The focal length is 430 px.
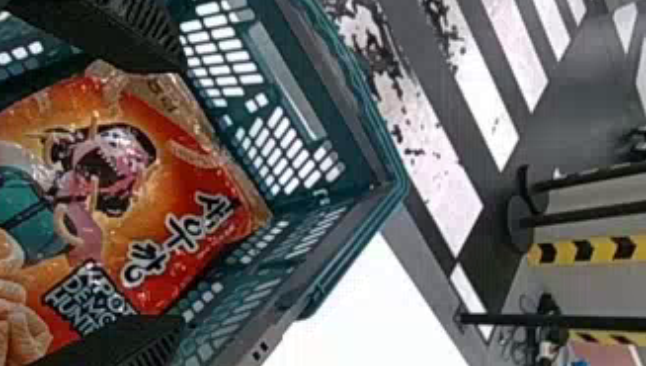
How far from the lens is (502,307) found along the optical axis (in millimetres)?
2115

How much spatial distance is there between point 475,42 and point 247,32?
2455 mm

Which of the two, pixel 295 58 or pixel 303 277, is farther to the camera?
pixel 295 58

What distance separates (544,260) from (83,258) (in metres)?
2.52

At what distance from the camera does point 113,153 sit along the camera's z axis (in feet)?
0.90

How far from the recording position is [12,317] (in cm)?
23.1

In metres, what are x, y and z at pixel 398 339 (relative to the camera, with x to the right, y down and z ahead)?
(0.086, 0.179, 0.483)

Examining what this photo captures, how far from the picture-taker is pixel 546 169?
111.70 inches

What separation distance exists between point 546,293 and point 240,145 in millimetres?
2581

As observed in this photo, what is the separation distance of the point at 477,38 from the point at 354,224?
2.54 m

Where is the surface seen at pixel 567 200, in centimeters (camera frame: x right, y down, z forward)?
(156.1, 11.3, 263.6)

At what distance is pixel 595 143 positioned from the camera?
3.72 metres

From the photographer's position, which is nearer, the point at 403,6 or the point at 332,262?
the point at 332,262

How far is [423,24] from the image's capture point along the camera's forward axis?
2098 mm

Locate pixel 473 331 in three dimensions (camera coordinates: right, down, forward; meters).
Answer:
(0.683, 0.675, 1.892)

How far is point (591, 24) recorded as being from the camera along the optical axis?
4.38 metres

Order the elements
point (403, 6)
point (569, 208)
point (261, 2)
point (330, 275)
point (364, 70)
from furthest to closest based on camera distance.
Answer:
point (569, 208) > point (403, 6) > point (364, 70) > point (261, 2) > point (330, 275)

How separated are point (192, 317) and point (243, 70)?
17.4 centimetres

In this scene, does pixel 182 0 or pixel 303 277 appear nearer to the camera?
pixel 303 277

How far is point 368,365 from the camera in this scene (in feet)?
1.46

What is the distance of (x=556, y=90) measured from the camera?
3261 millimetres

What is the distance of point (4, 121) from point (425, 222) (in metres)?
1.69

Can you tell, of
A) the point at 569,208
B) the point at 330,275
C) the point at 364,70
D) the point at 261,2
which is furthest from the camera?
the point at 569,208
